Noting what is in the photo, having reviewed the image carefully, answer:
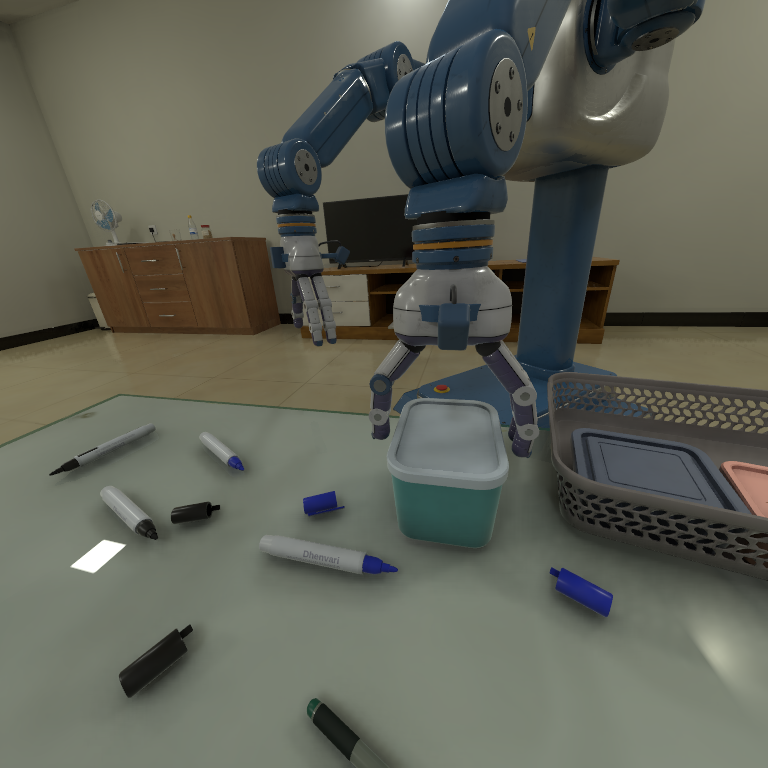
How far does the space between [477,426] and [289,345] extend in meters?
2.33

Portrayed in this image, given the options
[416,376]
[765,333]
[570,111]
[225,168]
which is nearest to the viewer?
[570,111]

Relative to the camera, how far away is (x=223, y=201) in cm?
288.7

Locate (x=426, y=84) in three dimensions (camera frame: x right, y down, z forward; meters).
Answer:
(0.025, -0.173, 0.183)

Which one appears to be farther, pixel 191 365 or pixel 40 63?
pixel 40 63

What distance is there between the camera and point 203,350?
246.1cm

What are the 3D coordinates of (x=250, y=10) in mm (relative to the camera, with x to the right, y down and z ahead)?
(-962, -2692, 2283)

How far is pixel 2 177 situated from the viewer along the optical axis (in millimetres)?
2757

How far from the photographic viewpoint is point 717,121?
75.89 inches

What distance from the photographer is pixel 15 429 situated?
1.42m

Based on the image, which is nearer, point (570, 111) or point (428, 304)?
point (428, 304)

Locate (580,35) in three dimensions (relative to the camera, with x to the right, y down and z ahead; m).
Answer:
(0.317, -0.563, 0.511)

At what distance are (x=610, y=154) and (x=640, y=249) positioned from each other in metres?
2.17

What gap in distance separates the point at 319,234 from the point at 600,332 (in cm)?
232.6

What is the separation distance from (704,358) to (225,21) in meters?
3.95

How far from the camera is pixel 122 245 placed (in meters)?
2.76

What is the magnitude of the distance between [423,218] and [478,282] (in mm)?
59

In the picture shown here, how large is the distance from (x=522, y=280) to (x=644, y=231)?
0.82 meters

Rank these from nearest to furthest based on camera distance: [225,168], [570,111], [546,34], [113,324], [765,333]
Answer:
[546,34]
[570,111]
[765,333]
[225,168]
[113,324]

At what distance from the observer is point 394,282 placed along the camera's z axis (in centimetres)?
277.0

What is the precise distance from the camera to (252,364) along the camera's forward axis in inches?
82.12

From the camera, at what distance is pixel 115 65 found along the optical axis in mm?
2658

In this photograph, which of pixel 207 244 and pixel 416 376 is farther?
pixel 207 244
